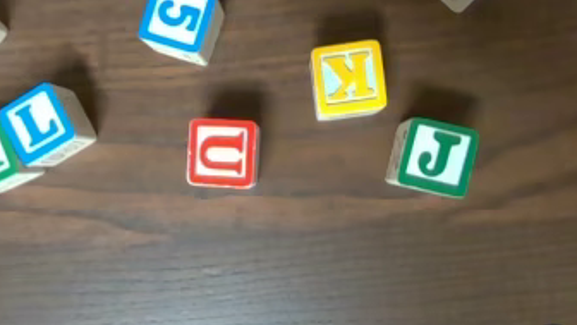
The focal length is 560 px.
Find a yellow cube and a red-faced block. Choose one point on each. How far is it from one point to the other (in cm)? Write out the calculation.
Yellow cube: at (347, 66), depth ≈ 24.4 cm
Red-faced block: at (222, 165), depth ≈ 25.2 cm
Gap across the image ≈ 7.0 cm
Depth gap = 25.2 − 24.4 = 0.8 cm
Distance = √(gap across the image² + depth gap²) = √(7.0² + 0.8²) = 7.0 cm
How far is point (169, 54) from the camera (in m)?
0.275
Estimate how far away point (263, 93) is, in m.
0.279
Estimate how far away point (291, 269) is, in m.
0.280
